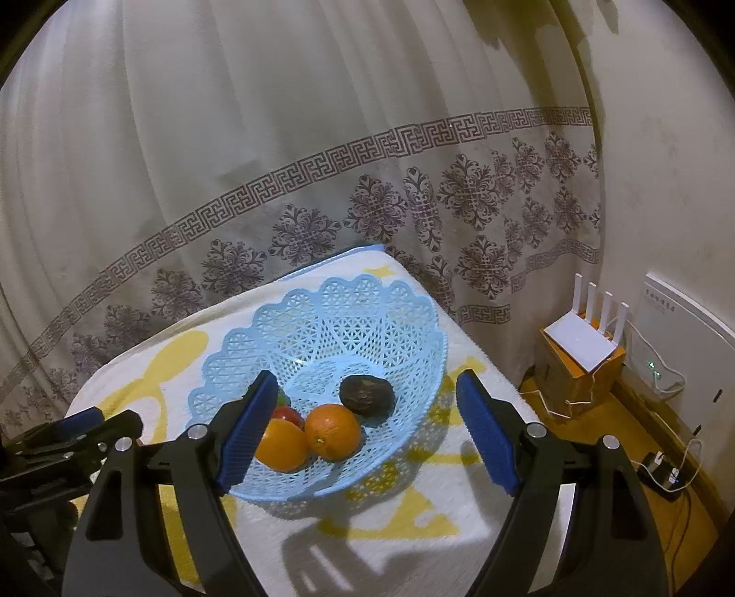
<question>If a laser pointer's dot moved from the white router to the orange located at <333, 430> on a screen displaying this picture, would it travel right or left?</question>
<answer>Left</answer>
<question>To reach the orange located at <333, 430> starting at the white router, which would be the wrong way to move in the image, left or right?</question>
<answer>Right</answer>
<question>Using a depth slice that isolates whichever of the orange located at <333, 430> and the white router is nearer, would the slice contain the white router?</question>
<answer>No</answer>
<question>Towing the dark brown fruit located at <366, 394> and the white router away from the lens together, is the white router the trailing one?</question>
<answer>No</answer>
